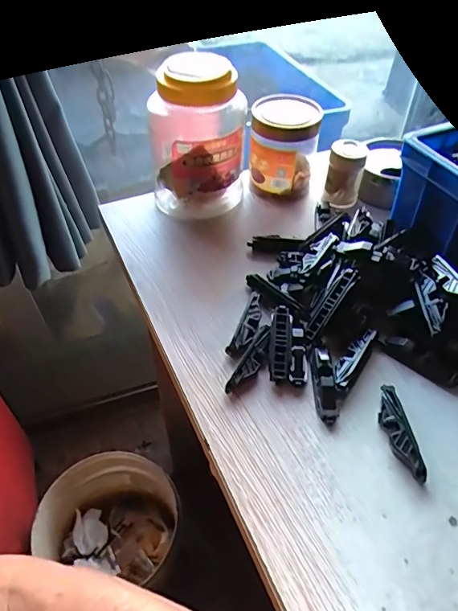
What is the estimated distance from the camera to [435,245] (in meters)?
0.47

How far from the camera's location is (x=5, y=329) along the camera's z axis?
3.830 feet

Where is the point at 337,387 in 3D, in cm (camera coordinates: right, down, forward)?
(9.4, 7.1, 39.4)

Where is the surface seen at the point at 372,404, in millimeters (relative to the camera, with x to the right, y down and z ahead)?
(123, 85, 389)

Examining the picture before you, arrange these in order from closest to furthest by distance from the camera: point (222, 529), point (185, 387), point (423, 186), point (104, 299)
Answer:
point (185, 387), point (423, 186), point (222, 529), point (104, 299)

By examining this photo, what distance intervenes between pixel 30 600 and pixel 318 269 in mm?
356

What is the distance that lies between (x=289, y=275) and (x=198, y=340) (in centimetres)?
12.2

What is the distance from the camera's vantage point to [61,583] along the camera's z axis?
27.7 centimetres

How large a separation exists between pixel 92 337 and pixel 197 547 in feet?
2.17

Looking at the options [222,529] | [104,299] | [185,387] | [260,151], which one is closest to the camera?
[185,387]

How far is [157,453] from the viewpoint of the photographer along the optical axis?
1174 mm

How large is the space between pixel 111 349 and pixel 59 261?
31.72 inches

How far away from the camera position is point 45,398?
138.9 cm

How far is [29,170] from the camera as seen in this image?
2.454 ft

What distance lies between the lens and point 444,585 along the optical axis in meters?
0.30

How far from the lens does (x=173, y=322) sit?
1.555 feet

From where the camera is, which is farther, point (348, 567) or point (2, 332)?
point (2, 332)

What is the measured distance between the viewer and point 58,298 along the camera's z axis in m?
1.24

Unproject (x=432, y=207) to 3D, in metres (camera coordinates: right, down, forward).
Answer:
(0.210, -0.101, 0.467)

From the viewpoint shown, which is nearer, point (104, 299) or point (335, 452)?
point (335, 452)

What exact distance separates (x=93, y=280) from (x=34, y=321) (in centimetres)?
19.7

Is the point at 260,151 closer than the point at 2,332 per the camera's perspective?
Yes

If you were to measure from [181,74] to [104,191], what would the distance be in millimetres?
743
